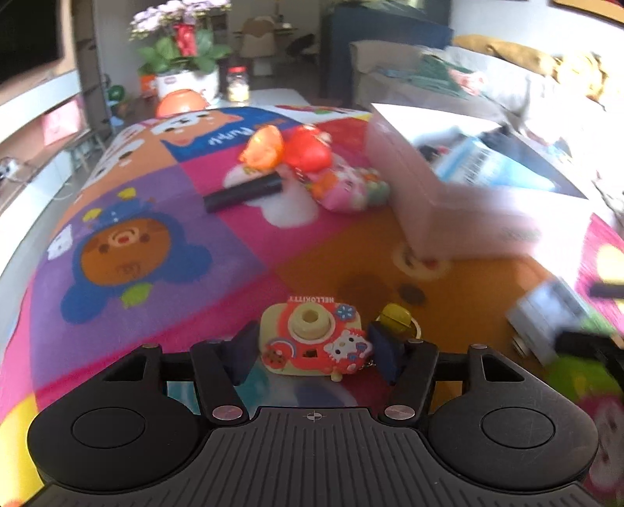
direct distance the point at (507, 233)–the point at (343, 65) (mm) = 2010
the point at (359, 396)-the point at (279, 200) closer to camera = point at (359, 396)
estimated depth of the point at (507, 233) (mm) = 198
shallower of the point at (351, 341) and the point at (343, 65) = point at (351, 341)
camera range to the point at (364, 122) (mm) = 420
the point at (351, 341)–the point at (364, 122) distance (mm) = 392
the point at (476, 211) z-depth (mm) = 183
